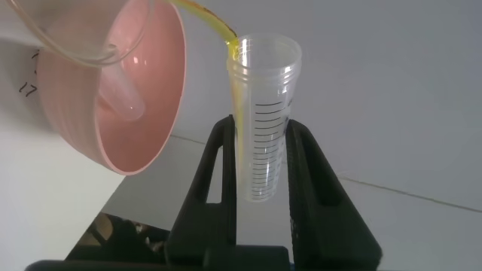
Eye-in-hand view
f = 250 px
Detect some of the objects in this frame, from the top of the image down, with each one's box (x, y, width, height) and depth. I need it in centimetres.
1. pink bowl: [37, 0, 149, 175]; 14.4 cm
2. clear glass beaker: [0, 0, 154, 66]; 14.3 cm
3. translucent plastic tube: [99, 62, 46, 59]; 23.7 cm

